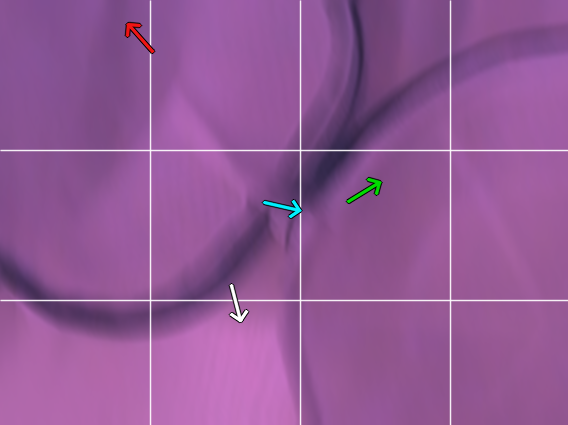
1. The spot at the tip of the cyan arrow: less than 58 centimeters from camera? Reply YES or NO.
YES
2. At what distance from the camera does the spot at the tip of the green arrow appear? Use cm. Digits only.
27.1
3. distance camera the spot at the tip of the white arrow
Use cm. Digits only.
32.3
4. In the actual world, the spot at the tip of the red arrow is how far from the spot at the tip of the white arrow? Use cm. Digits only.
13.6
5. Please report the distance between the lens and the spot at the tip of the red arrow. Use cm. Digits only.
36.5
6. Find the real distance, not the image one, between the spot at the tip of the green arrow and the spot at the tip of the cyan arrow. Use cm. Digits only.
2.7
